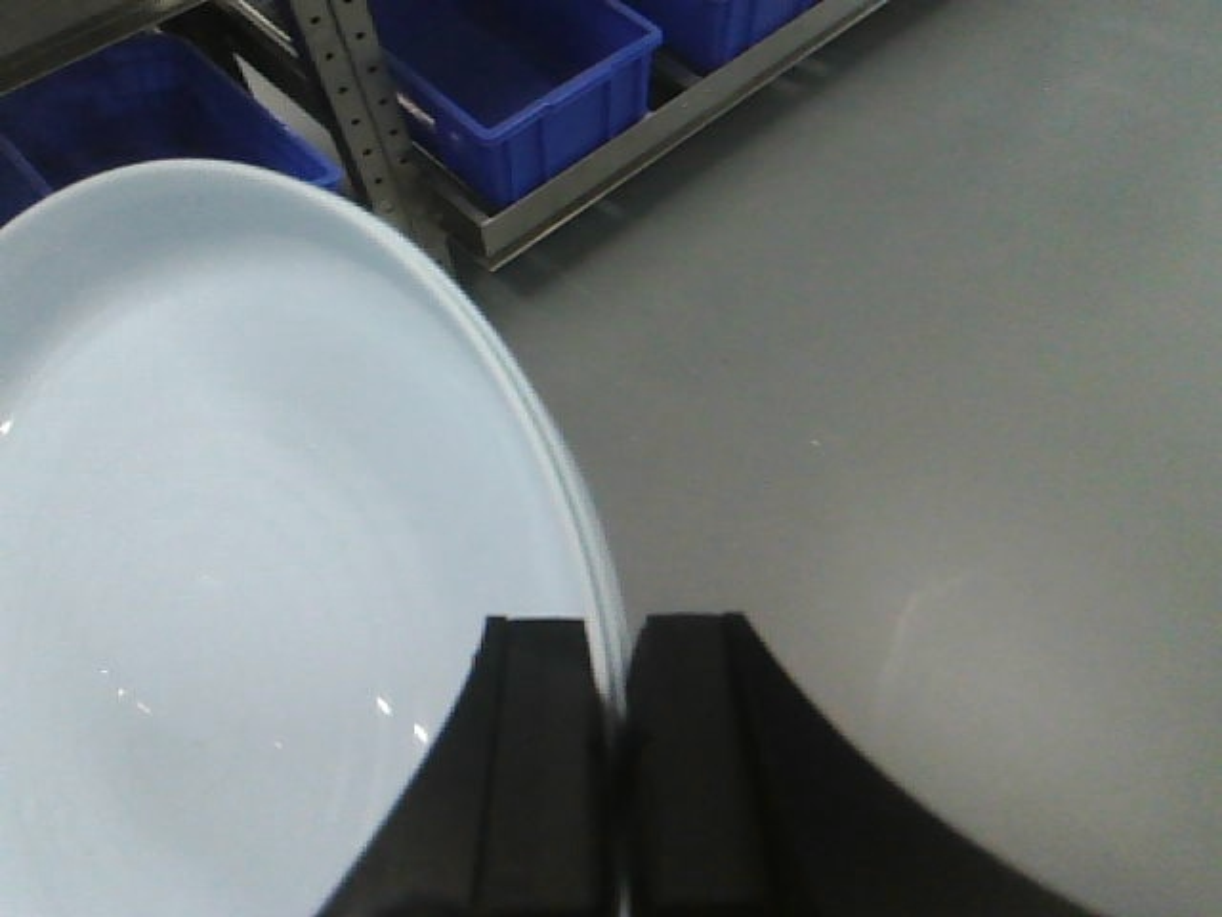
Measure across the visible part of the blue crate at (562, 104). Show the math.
Physical size ≈ 36.3 cm
Edge pixels: (411, 104), (646, 104)
Apparent size = 646 - 411 = 235 px
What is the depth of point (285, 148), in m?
1.255
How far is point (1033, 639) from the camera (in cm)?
114.1
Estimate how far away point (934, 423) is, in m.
1.381
